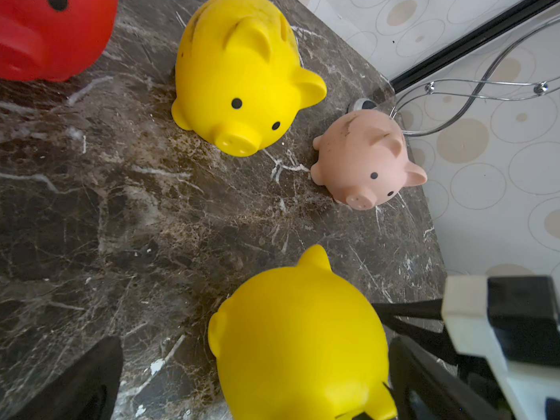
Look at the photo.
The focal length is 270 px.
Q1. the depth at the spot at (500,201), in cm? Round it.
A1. 67

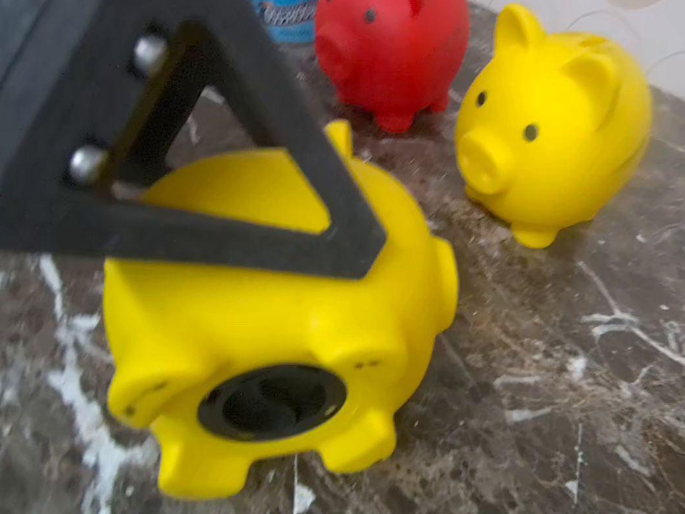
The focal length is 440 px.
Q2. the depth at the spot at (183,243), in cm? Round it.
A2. 10

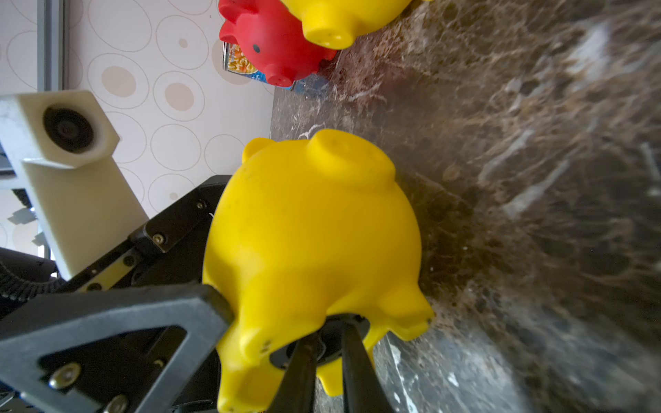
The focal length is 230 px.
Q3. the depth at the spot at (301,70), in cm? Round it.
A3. 24

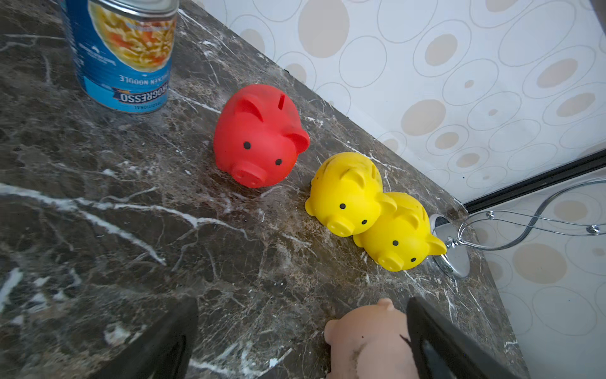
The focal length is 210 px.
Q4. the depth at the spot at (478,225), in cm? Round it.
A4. 76

